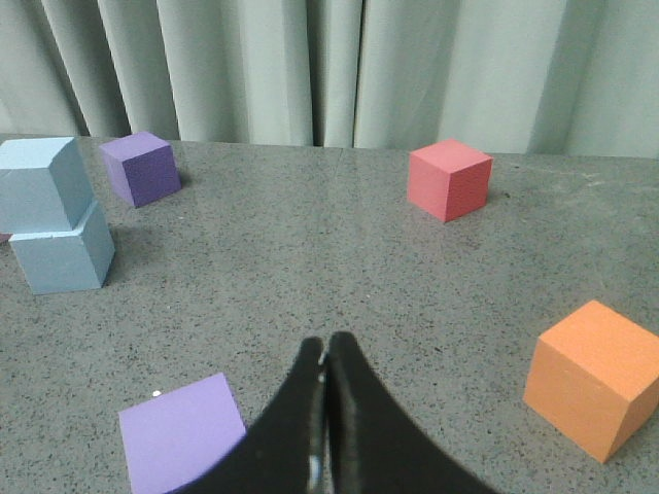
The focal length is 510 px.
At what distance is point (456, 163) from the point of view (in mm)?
522

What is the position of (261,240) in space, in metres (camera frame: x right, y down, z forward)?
(-0.067, 0.005, 0.522)

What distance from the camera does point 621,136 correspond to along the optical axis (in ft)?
2.161

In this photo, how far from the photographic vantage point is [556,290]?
0.446m

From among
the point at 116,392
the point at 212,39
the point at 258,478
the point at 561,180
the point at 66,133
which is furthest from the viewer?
the point at 66,133

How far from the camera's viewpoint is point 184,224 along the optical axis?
1.805ft

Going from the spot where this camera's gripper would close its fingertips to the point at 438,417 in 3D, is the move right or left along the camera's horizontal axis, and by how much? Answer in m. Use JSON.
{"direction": "right", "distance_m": 0.073}

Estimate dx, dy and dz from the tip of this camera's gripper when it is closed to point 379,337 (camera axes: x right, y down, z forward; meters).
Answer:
(0.040, 0.050, 0.290)

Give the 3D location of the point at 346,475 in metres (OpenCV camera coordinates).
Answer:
(0.003, 0.039, 0.084)

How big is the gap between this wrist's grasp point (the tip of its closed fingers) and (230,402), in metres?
0.190

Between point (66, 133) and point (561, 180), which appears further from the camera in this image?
point (66, 133)

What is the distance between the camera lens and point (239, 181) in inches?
24.69

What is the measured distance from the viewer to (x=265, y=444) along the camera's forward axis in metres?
0.072

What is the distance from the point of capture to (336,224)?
54.1 cm

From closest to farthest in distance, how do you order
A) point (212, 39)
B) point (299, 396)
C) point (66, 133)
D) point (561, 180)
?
point (299, 396)
point (561, 180)
point (212, 39)
point (66, 133)

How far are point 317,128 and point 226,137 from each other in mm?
143

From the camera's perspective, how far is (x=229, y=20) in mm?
659

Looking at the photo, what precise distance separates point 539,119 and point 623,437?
43.4 centimetres

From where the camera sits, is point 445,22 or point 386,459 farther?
point 445,22

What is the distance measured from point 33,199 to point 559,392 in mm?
418

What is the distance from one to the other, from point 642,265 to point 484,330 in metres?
0.181

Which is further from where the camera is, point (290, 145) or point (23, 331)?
point (290, 145)

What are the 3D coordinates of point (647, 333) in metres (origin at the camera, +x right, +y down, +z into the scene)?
(0.199, 0.061, 0.317)

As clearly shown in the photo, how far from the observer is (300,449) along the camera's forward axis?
0.231 feet

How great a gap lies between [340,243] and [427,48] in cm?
29.5

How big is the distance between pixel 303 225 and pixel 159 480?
0.323m

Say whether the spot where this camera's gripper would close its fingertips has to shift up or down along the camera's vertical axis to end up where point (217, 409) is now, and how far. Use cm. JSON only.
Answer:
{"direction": "down", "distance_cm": 6.5}
